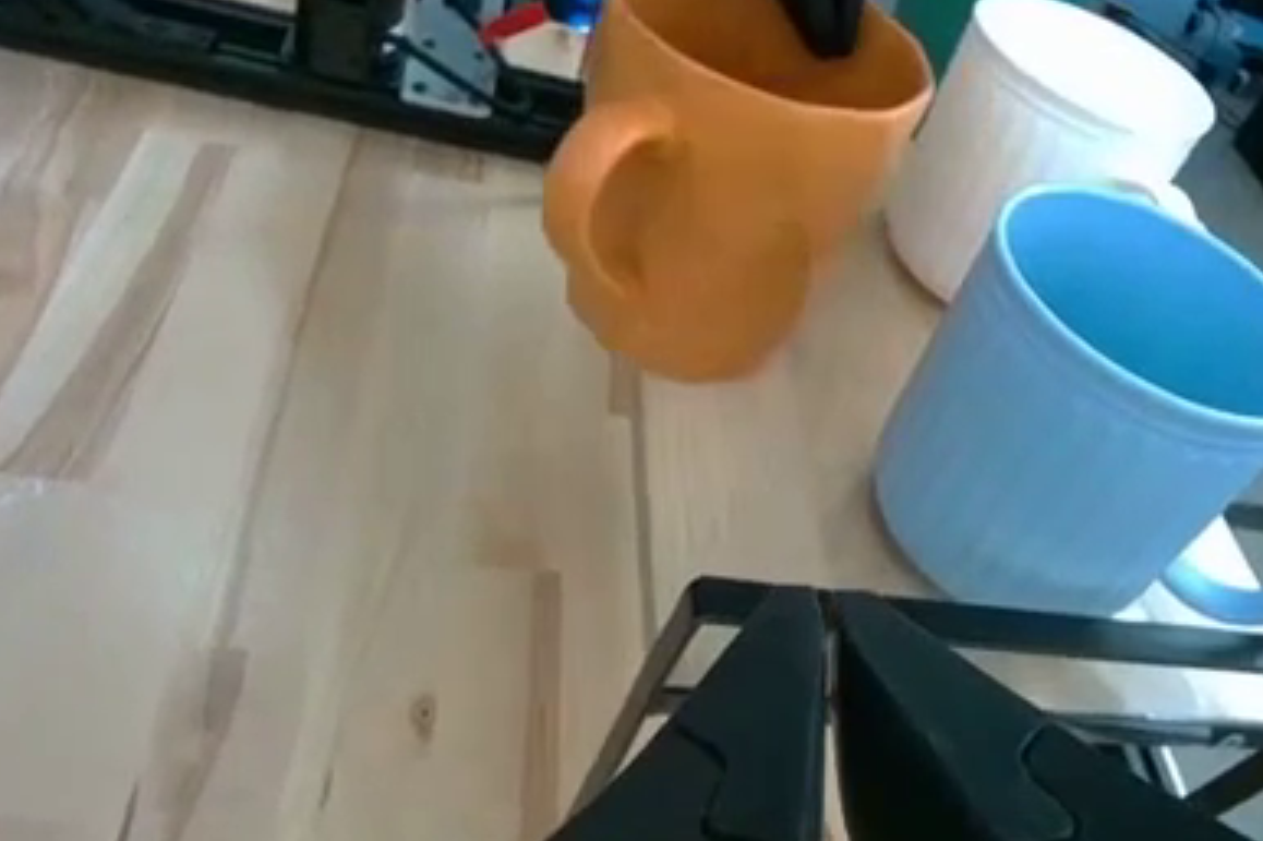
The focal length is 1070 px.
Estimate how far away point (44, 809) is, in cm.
31.3
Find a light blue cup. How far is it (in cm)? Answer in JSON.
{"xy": [1120, 384], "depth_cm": 21.9}
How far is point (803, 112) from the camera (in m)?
0.254
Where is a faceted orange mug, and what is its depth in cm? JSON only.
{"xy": [728, 158], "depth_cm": 26.2}
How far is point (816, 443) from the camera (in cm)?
31.3
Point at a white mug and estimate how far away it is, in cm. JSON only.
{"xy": [1068, 109], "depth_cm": 31.8}
